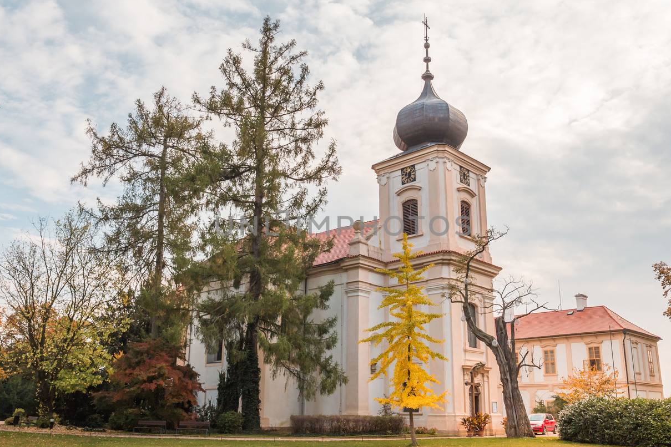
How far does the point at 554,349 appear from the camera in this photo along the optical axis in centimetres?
5191

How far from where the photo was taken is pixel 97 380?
22.9m

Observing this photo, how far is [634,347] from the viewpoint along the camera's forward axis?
4876cm

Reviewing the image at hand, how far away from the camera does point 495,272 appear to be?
31263 millimetres

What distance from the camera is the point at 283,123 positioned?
27.0 metres

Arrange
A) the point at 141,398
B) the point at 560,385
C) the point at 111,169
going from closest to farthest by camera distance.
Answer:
the point at 141,398, the point at 111,169, the point at 560,385

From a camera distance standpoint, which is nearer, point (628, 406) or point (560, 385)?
point (628, 406)

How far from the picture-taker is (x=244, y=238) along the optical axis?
2562 cm

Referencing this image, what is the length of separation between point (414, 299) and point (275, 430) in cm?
1217

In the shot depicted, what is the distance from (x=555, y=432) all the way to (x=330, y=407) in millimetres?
15978

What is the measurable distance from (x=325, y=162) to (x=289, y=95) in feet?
11.3

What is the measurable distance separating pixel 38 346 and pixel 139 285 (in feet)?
15.5

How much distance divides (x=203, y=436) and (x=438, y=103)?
65.6ft

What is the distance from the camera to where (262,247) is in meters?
24.5

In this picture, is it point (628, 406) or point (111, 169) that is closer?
point (628, 406)

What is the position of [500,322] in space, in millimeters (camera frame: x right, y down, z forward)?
(6936, 4162, 24966)

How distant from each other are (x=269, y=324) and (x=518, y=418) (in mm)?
10702

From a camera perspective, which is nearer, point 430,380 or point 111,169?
point 430,380

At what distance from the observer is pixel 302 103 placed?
26950 mm

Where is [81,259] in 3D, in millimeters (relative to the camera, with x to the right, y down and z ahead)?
(-10687, 1524, 25140)

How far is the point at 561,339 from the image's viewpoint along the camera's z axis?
51.5 meters

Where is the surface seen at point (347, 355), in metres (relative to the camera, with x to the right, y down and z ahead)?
(0.59, 6.30, 28.33)

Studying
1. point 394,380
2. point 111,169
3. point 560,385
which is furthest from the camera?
point 560,385
